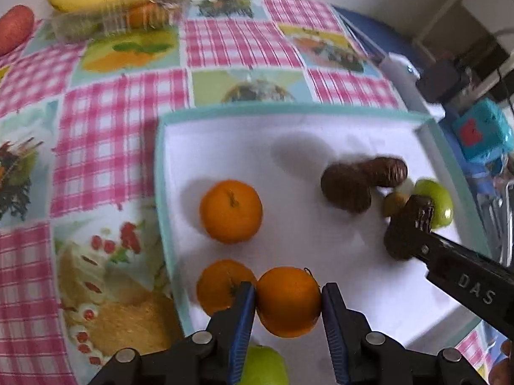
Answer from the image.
In this image, is the orange @ (230, 210) narrower than 6.4 centimetres?
yes
Which is nearer in depth, the tray @ (279, 149) or the orange @ (230, 210)?
the orange
What's the spatial distance between the orange @ (230, 210) and the tray @ (279, 149) (centimetres)?
8 centimetres
